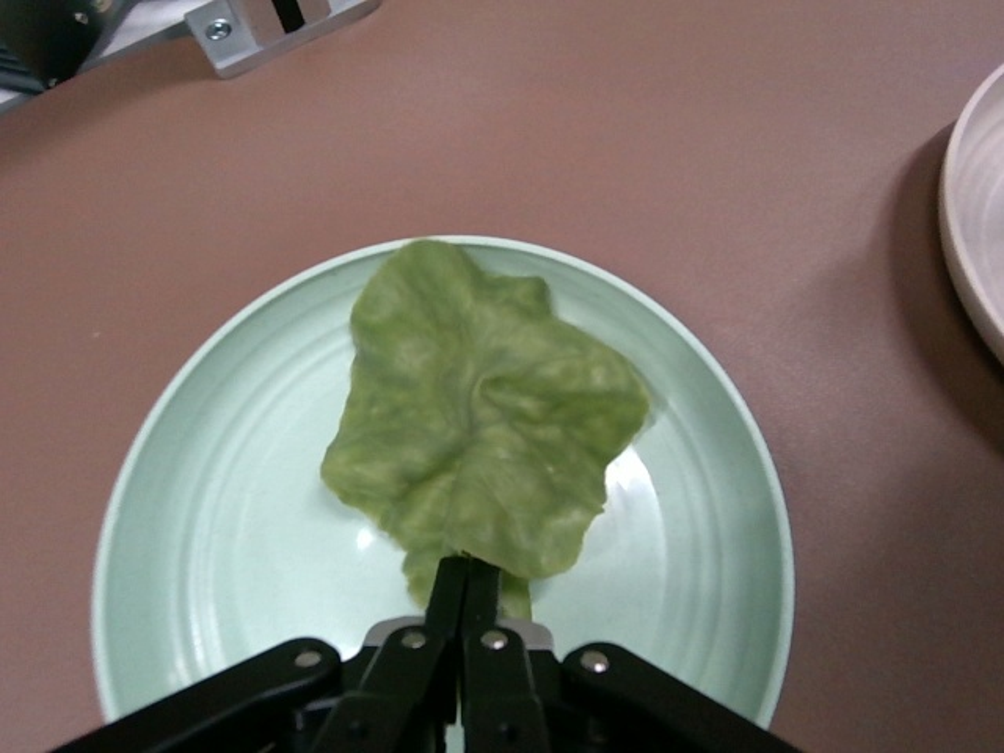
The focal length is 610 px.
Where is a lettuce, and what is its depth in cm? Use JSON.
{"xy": [479, 425], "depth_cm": 17.4}
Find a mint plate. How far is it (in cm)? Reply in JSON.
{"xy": [206, 535], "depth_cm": 18.8}
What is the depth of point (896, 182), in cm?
24.1
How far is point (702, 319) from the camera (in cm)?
22.1
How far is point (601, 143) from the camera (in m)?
0.251
